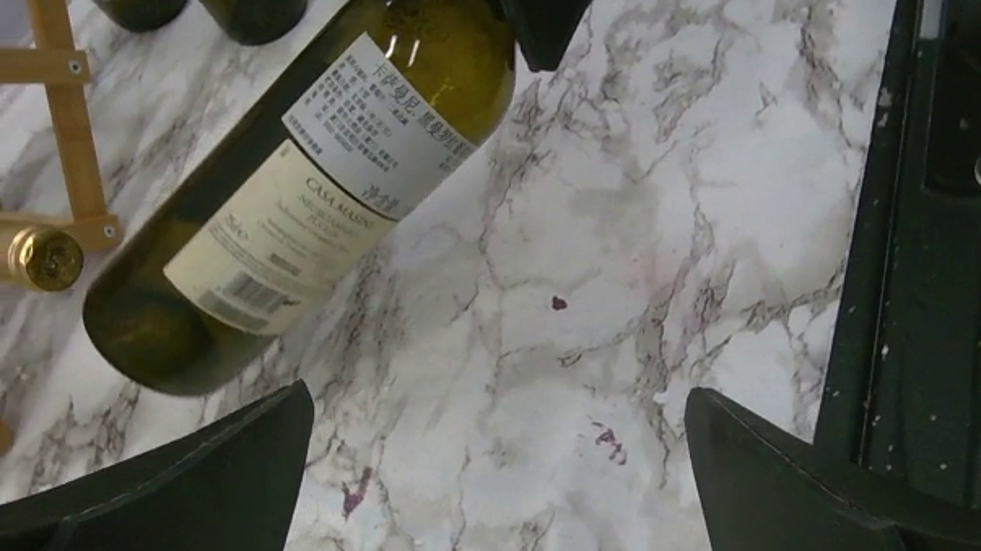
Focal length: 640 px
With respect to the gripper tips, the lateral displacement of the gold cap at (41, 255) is eight inches left.
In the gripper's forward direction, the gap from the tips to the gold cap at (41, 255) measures four inches.
